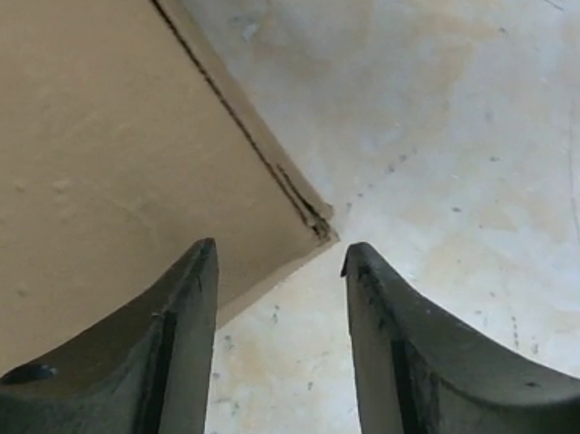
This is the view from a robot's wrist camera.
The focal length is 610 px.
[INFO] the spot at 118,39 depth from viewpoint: 0.182 m
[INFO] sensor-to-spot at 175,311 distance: 0.101 m
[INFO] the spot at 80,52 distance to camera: 0.182 m
